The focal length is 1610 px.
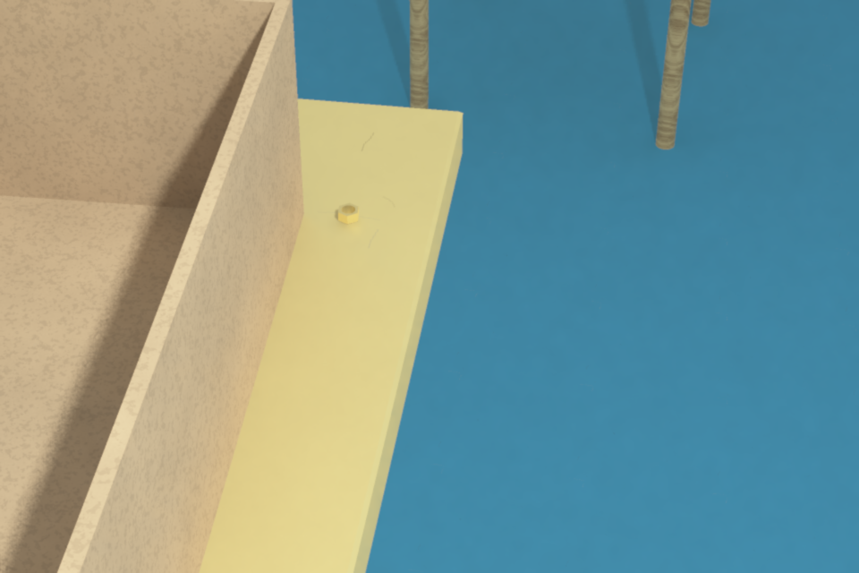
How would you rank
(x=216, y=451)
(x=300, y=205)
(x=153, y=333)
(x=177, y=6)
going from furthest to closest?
(x=300, y=205)
(x=177, y=6)
(x=216, y=451)
(x=153, y=333)

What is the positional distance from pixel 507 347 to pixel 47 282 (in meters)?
1.321

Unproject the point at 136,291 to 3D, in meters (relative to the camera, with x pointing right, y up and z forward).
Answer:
(-0.135, -0.002, 0.743)

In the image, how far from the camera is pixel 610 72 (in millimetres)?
2559

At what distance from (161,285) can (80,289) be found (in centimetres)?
3.7

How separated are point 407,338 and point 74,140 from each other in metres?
0.193

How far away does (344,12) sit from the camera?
2707 millimetres

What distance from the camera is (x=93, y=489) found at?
19.00 inches

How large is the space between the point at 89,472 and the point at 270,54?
0.622 ft

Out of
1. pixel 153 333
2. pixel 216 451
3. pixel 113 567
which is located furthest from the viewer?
pixel 216 451

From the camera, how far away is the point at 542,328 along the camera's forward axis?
2068mm

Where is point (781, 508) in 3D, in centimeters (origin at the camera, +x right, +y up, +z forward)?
(39.8, -25.1, 182.1)

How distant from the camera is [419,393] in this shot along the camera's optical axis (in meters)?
1.970

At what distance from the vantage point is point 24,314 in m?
0.729

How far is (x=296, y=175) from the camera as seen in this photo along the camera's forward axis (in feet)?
2.515

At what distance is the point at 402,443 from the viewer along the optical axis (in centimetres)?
190.2

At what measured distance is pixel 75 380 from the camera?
2.279 feet

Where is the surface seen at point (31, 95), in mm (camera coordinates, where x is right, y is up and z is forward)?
(-188, 90, 762)

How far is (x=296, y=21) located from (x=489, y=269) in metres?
0.732

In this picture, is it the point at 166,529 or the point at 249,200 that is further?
the point at 249,200

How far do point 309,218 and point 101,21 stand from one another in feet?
0.456

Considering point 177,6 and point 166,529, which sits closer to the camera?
point 166,529

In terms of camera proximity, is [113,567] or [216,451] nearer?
[113,567]
